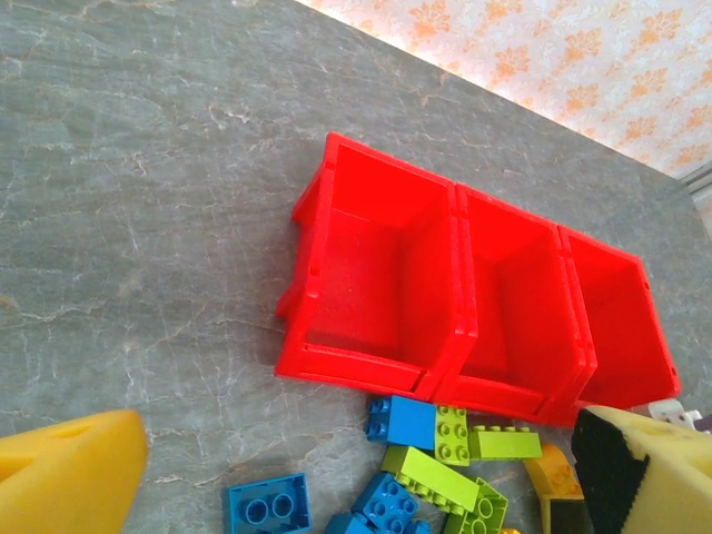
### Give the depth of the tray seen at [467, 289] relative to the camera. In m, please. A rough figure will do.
0.33

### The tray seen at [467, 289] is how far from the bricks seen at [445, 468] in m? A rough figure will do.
0.13

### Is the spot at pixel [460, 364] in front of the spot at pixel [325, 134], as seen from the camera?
yes

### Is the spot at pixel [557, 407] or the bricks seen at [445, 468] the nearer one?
bricks seen at [445, 468]

